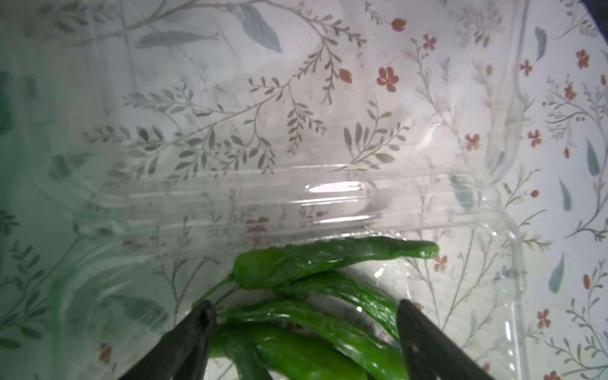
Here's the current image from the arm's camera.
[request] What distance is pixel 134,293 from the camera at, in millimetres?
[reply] 109 millimetres.
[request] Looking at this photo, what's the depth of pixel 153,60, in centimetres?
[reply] 11.7 centimetres.
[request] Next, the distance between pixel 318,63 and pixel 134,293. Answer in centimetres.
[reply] 16.1 centimetres.
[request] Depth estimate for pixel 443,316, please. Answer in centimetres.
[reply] 14.7 centimetres.
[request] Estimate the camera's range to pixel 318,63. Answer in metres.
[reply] 0.137 metres.
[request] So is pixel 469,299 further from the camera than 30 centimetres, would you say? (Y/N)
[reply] N.
